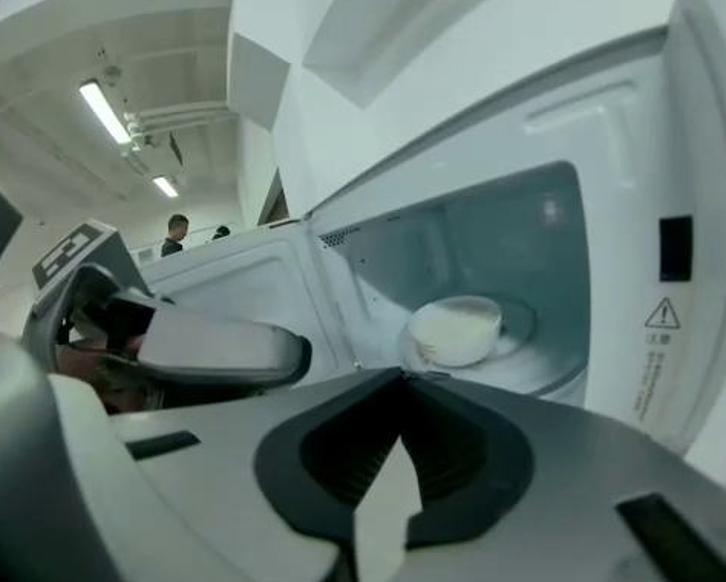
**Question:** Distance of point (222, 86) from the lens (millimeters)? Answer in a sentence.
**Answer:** Point (222, 86) sits about 1724 millimeters away.

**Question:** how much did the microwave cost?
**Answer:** can't tell from a photo

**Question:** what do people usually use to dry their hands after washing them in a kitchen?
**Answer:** a towel or paper towel

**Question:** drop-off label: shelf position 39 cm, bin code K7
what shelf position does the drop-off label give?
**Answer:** The label gives a shelf position of 39 cm.

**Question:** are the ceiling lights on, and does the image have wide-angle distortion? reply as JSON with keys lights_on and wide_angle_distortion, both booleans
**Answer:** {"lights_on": true, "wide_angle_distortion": true}

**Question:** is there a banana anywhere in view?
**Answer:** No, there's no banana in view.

